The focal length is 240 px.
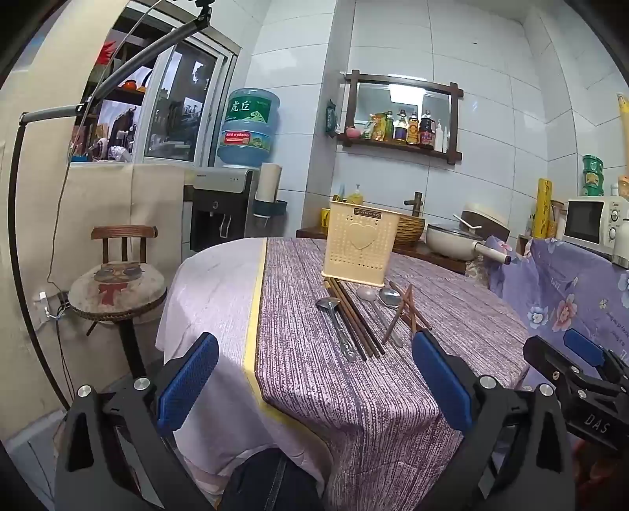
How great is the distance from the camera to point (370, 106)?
1.285 metres

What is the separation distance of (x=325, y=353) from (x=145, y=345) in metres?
1.005

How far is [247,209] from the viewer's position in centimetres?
97.7

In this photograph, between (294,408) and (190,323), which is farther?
(190,323)

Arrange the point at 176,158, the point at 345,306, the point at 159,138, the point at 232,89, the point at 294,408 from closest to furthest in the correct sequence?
the point at 294,408
the point at 345,306
the point at 159,138
the point at 176,158
the point at 232,89

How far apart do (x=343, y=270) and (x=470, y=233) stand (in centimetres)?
80.6

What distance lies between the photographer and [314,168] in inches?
45.76

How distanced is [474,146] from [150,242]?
5.988ft

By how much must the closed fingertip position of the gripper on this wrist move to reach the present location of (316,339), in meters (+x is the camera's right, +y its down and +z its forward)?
(0.002, 0.053, 0.140)

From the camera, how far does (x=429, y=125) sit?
43.41 inches

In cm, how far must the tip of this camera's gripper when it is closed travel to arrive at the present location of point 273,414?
13.1

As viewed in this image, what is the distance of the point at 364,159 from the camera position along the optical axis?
54.26 inches

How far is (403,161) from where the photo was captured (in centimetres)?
130.3

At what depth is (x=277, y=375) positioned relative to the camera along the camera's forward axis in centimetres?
19.8

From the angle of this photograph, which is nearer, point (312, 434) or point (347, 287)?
point (312, 434)

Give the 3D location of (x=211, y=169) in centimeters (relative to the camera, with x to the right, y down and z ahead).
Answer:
(-46.9, -42.7, 95.8)

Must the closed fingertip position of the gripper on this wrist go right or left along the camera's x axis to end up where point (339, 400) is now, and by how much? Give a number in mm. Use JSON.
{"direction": "right", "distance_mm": 21}

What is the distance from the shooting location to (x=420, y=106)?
1171 mm

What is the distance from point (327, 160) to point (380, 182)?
1.150 ft

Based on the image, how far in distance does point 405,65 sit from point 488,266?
54.03 inches

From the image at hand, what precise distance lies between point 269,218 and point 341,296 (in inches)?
29.73

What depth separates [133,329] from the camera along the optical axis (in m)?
0.551

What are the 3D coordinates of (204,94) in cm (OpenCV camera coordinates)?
(-59.3, -89.9, 94.9)

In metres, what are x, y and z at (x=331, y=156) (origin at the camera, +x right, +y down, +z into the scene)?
(0.101, -0.657, 1.370)

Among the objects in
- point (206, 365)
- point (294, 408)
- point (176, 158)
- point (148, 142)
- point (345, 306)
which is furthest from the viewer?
point (176, 158)

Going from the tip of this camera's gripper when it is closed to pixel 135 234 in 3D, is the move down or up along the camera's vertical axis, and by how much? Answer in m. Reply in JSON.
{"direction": "up", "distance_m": 0.134}
